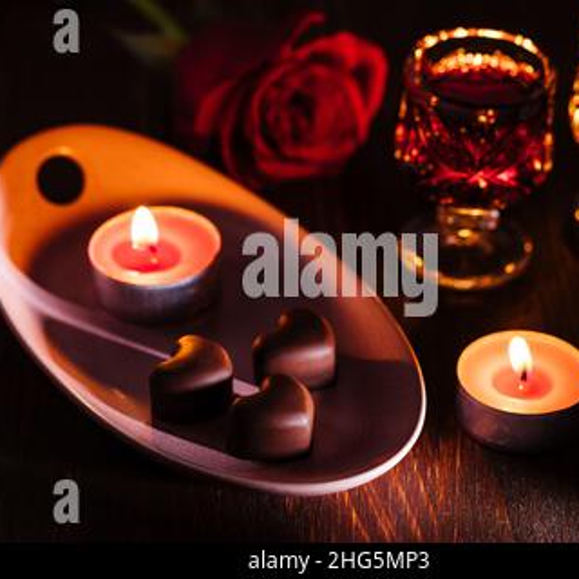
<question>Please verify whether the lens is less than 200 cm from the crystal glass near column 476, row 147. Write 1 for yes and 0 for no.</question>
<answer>1</answer>
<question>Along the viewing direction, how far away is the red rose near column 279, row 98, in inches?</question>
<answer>About 28.2 in.</answer>
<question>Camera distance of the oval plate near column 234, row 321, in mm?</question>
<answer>About 687 mm.</answer>
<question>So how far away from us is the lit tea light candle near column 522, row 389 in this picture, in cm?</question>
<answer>About 65.0 cm.</answer>
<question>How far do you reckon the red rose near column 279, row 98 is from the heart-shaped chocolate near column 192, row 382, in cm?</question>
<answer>About 12.1 cm.</answer>
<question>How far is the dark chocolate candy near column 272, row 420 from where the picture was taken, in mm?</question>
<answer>About 622 mm.</answer>
